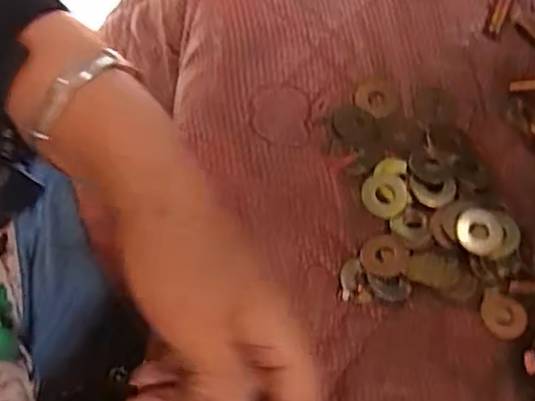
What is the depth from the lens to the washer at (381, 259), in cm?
33.2
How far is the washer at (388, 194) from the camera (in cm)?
34.1
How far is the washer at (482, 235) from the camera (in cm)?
33.4
